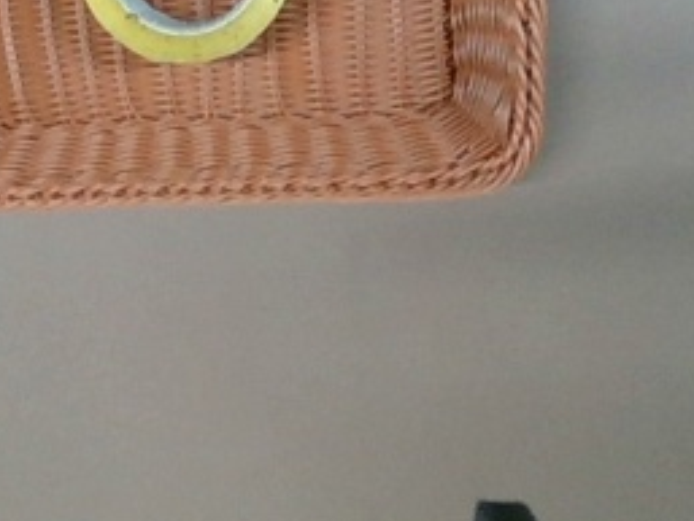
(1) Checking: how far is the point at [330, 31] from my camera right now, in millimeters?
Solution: I'd estimate 578 mm.
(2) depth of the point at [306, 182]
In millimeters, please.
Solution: Looks like 544 mm.
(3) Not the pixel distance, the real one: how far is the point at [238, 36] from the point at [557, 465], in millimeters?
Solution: 325 mm
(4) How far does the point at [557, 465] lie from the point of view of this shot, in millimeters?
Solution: Estimated at 659 mm.
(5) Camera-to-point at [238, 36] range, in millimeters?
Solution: Around 528 mm.
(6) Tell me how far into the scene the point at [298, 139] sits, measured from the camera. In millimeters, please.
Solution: I'd say 576 mm.
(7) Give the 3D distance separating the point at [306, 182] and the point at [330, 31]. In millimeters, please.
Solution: That's roughly 94 mm.
